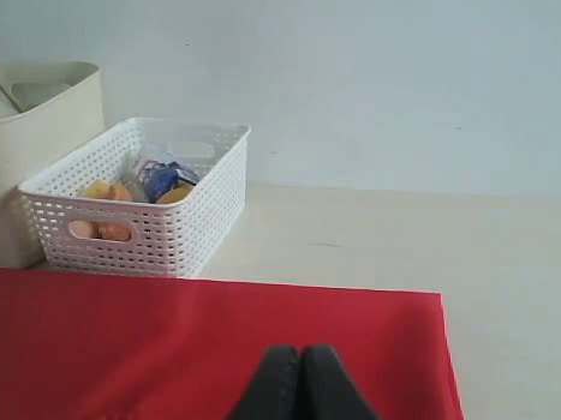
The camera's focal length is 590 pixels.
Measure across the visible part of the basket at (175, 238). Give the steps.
Real span ~ 22.9 cm
Opposite edges: (19, 189), (245, 203)
Span in the image = sqrt((245 - 19)**2 + (203 - 189)**2) = 226 px
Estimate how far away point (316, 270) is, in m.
0.544
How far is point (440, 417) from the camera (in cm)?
36.5
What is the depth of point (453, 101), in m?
0.639
